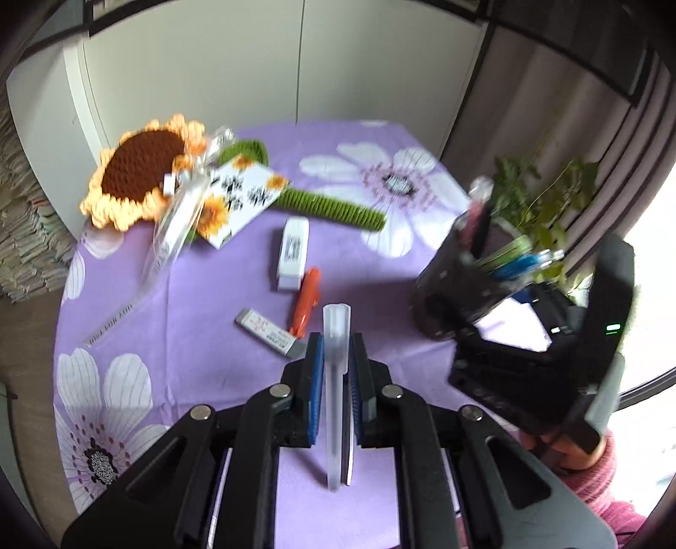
Someone ordered these by distance from the lens, farthest first: the eraser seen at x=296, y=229, then the leafy plant. Is that correct or wrong? Answer in JSON.
Answer: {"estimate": "wrong"}
Is the leafy plant's pixel x-coordinate less than half the image width? Answer in JSON.
Answer: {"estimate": "no"}
On the horizontal interval spanning the centers of the leafy plant and the eraser, which end, left or right, is the leafy plant at? Answer in JSON.
Answer: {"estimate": "right"}
If I nudge the eraser closer to the crocheted sunflower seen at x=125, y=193, which way does it travel in the photo, right or left? Answer in JSON.
Answer: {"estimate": "left"}
